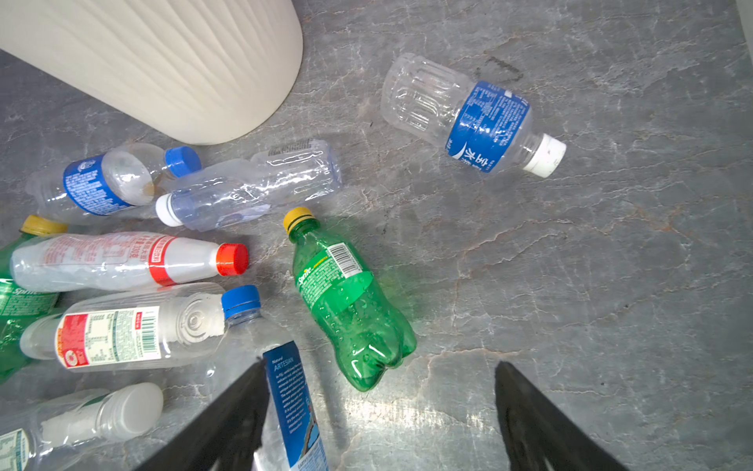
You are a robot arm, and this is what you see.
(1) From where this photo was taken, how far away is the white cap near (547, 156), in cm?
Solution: Close to 21.9cm.
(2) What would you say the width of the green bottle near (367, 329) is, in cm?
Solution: Something like 5.5cm.
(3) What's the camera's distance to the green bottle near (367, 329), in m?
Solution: I'd estimate 0.193m.
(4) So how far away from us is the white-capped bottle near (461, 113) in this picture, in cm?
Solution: That's 21.9cm.
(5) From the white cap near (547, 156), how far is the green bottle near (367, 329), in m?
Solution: Around 0.195m, point to point.
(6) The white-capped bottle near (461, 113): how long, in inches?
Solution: 6.4in, roughly.
